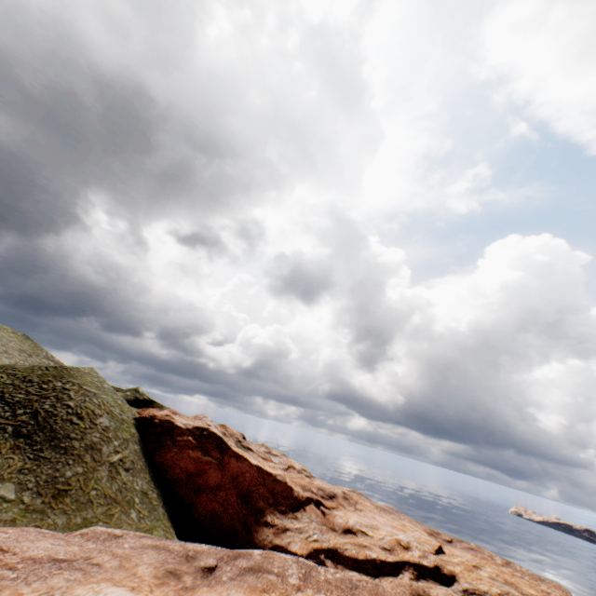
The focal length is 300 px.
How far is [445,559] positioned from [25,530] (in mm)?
41999

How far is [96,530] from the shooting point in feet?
68.4

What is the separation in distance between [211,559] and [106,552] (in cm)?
733

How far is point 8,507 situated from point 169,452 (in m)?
16.6

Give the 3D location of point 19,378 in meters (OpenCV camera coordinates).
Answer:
(-29.29, 8.46, 31.30)

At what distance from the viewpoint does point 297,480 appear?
47.2m

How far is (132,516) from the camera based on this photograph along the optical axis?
86.1ft

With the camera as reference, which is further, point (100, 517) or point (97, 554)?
point (100, 517)

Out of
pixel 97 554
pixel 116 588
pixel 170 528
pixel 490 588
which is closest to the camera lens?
pixel 116 588

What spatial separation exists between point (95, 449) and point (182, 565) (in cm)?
1468

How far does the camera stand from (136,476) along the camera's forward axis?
3036 cm

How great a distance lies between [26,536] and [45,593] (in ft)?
16.5

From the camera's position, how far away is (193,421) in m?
46.8

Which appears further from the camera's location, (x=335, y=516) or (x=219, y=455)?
(x=335, y=516)

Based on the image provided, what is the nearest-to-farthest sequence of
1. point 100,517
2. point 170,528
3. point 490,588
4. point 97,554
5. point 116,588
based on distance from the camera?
point 116,588, point 97,554, point 100,517, point 170,528, point 490,588

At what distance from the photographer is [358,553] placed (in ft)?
109

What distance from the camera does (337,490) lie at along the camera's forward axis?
1966 inches

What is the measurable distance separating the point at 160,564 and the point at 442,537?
54161 millimetres

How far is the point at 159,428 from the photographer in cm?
3738

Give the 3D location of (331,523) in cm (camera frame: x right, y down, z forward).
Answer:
(447, 3055, 4031)

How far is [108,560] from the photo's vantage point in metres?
18.5

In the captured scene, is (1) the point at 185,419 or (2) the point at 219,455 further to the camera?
(1) the point at 185,419

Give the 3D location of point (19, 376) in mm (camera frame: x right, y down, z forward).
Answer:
(-29570, 8343, 31594)
